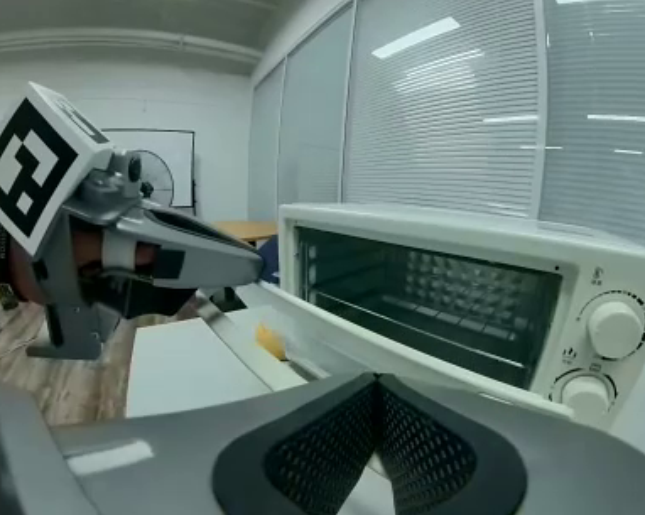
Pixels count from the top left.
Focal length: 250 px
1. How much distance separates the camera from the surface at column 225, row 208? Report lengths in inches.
125.9 inches
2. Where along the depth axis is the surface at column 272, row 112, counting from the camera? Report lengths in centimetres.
237.6 centimetres
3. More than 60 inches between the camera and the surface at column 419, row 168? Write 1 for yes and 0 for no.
0
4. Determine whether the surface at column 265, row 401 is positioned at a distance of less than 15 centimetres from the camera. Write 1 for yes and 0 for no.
1
